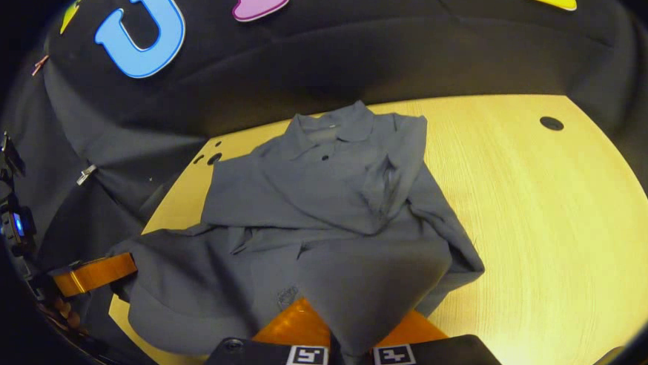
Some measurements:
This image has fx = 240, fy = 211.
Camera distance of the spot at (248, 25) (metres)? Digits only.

0.347

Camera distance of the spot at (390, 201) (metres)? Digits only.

0.291

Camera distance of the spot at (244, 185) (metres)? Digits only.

0.393

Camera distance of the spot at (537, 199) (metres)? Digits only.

0.229

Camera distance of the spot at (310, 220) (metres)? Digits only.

0.315

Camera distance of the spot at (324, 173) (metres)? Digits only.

0.417

